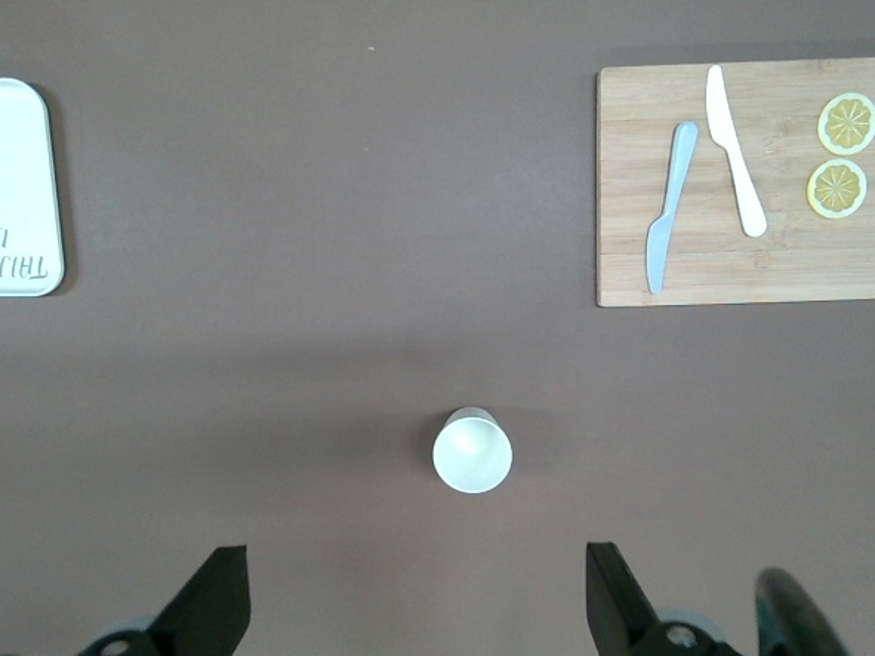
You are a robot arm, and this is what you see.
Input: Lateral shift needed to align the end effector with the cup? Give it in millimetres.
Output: 33 millimeters right
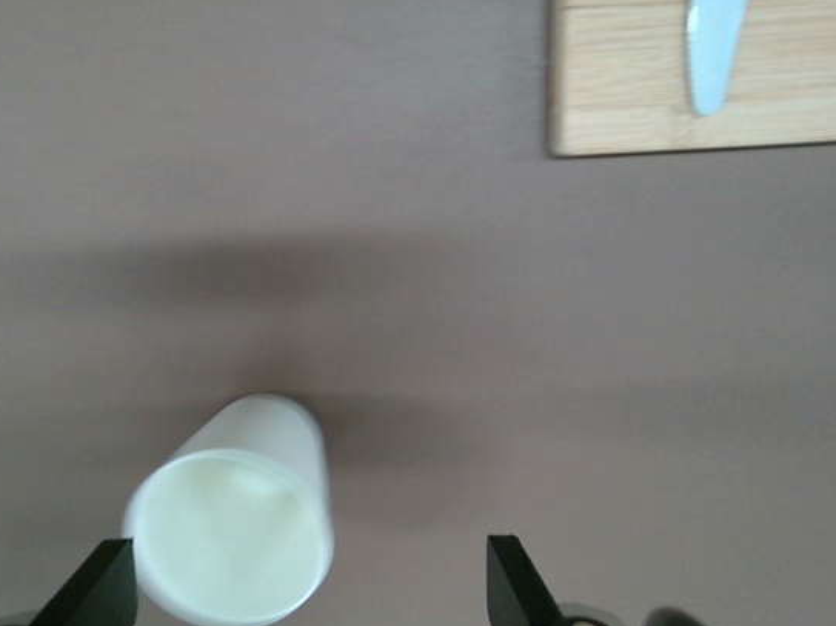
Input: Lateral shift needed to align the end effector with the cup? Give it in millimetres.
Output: 39 millimeters left
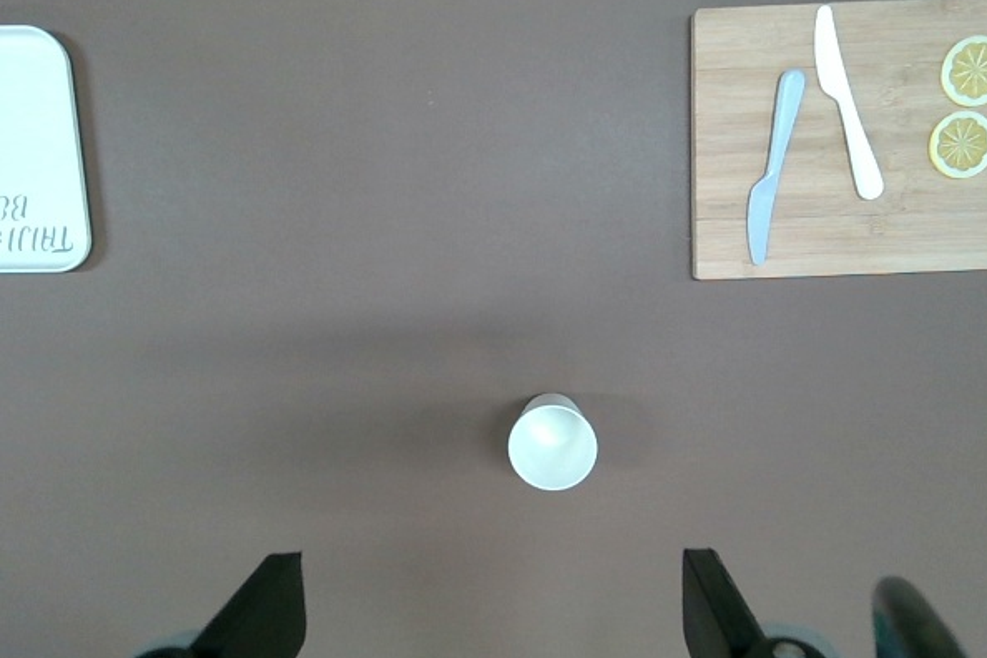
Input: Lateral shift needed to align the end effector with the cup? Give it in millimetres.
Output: 30 millimeters right
